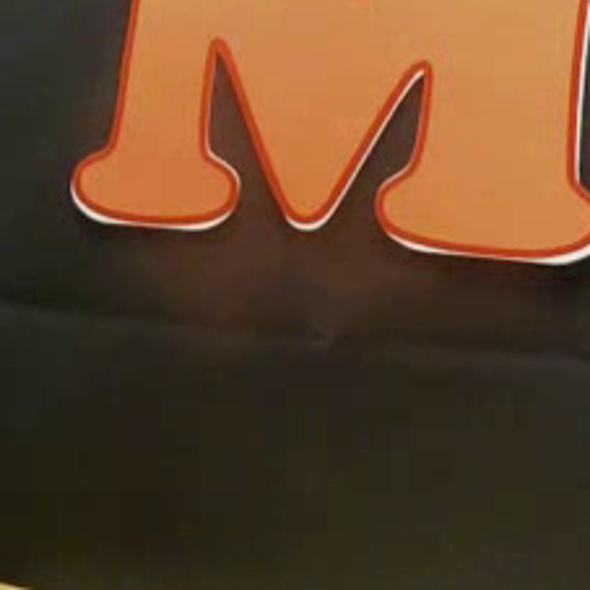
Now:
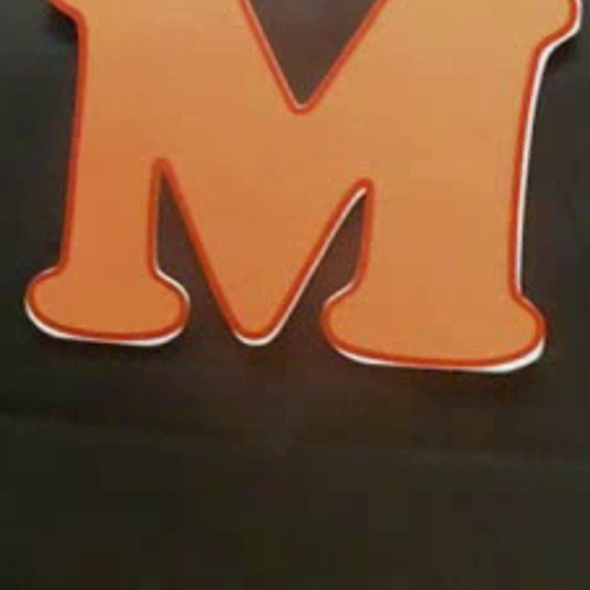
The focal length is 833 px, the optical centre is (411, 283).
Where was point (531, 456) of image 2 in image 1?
[587, 360]
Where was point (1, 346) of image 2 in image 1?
[43, 235]
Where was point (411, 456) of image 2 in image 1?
[463, 356]
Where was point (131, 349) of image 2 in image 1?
[178, 234]
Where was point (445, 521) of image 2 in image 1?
[495, 428]
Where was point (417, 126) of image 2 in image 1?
[476, 11]
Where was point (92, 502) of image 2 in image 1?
[126, 406]
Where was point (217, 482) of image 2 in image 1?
[258, 382]
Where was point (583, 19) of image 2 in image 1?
out of view
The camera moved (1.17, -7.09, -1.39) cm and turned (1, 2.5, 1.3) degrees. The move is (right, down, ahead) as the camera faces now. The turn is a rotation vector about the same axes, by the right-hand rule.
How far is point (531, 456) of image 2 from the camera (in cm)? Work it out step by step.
In image 1: (587, 360)
Lens distortion: too large to triangulate
Estimated depth ≈ 56.6 cm
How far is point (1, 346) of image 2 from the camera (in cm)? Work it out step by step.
In image 1: (43, 235)
Lens distortion: too large to triangulate
Estimated depth ≈ 55.1 cm
